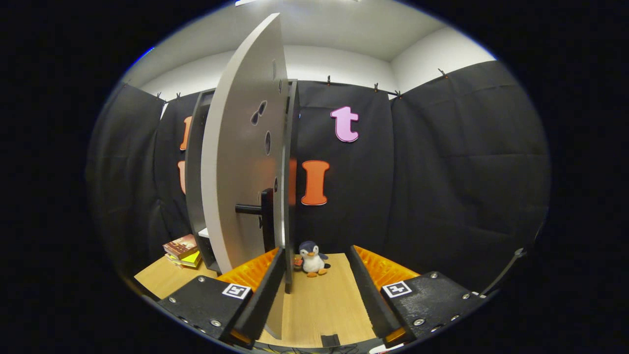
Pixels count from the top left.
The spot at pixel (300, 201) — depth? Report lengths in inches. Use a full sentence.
The spot at pixel (300, 201) lies at roughly 37.0 inches from the camera.
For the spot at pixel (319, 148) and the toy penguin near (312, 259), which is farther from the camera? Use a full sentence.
Comparing how far the spot at pixel (319, 148) and the toy penguin near (312, 259) are from the camera, the farther is the spot at pixel (319, 148).
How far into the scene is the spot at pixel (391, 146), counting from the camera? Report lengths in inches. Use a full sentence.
The z-distance from the camera to the spot at pixel (391, 146) is 39.1 inches.
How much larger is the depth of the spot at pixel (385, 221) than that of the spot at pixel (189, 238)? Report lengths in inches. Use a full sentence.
In this image, the spot at pixel (385, 221) is behind the spot at pixel (189, 238) by roughly 12.9 inches.
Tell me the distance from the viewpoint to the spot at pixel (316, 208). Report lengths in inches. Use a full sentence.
Measured from the camera, the spot at pixel (316, 208) is 37.6 inches away.
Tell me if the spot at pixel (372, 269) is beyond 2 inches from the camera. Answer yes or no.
yes
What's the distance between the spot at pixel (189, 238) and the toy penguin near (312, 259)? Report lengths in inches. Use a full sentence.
Taking depth into account, the spot at pixel (189, 238) and the toy penguin near (312, 259) are 30.9 inches apart.
